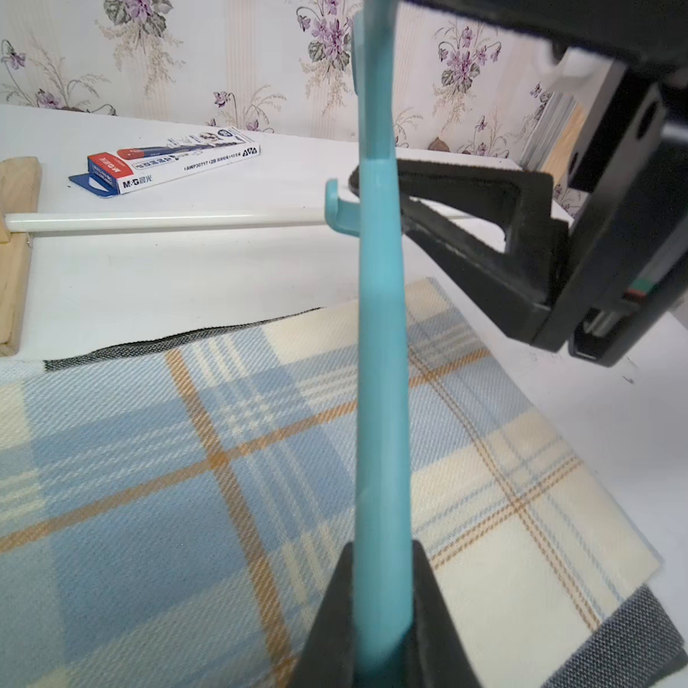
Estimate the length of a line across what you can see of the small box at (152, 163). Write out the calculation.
Physical size: about 19.7 cm
Edge pixels: (74, 182), (252, 139)
Apparent size = sqrt((252 - 74)^2 + (182 - 139)^2) = 183 px
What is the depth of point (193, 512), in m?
0.195
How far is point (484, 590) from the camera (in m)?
0.204
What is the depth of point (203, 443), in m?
0.218
